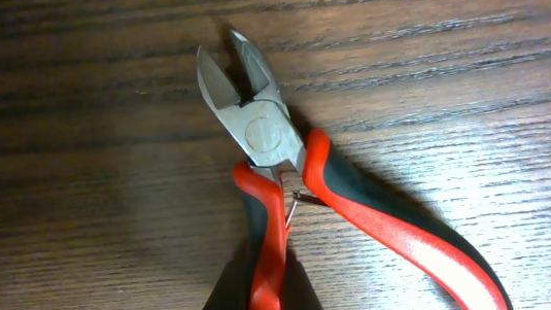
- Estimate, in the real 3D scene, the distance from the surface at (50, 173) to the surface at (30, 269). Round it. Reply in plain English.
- Straight-line distance, the surface at (50, 173) to the surface at (30, 269): 3 cm.
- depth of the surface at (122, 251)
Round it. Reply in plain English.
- From the viewpoint of this photo, the surface at (122, 251) is 10 cm away.
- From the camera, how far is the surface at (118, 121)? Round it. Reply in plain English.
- The distance between the lens and the surface at (118, 121) is 8 cm.
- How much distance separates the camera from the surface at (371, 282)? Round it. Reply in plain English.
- The estimated depth of the surface at (371, 282) from the camera is 10 cm.
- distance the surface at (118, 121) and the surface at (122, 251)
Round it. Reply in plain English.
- Measured in 3D, the distance from the surface at (118, 121) to the surface at (122, 251) is 4 cm.
